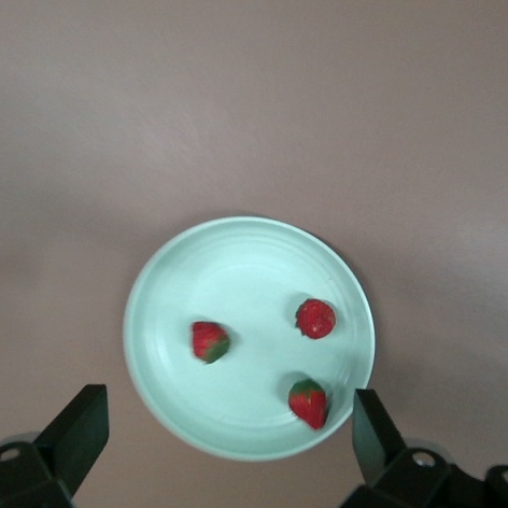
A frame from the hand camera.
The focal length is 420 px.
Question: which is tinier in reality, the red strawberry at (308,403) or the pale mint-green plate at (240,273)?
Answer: the red strawberry

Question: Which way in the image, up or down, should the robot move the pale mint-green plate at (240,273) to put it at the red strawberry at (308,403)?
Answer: down

